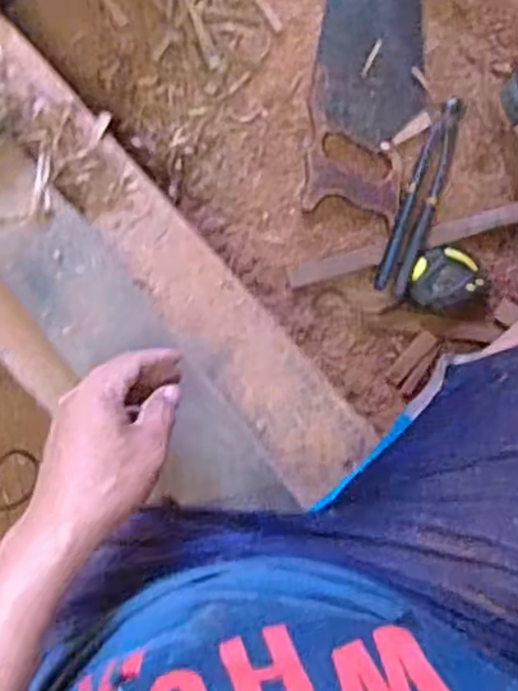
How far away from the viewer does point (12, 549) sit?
46.0 cm

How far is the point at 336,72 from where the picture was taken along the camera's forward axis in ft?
2.646

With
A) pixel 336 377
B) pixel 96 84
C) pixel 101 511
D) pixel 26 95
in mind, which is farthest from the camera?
pixel 336 377

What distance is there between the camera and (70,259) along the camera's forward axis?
646 millimetres

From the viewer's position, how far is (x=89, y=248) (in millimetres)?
660

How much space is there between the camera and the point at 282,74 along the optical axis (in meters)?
0.806

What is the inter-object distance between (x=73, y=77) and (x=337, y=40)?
0.275m

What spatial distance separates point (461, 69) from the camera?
82.5 cm

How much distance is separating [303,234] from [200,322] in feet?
0.674

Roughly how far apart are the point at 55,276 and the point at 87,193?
0.081m

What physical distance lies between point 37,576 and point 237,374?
0.910 ft

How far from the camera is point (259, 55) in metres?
0.802

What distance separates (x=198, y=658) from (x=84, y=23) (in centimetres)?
63.3

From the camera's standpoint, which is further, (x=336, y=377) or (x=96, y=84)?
(x=336, y=377)

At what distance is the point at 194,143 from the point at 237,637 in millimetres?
538

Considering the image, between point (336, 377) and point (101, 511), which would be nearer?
point (101, 511)

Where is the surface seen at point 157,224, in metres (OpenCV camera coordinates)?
(-0.089, -0.107, 0.681)

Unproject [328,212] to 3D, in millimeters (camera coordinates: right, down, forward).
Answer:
(76, -143, 822)

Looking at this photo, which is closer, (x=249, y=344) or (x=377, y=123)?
(x=249, y=344)

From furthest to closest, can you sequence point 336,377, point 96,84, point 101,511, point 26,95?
point 336,377 → point 96,84 → point 26,95 → point 101,511

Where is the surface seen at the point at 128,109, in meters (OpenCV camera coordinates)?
(-0.132, -0.241, 0.793)

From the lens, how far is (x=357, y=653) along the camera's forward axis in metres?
0.394

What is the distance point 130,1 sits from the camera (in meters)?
0.787
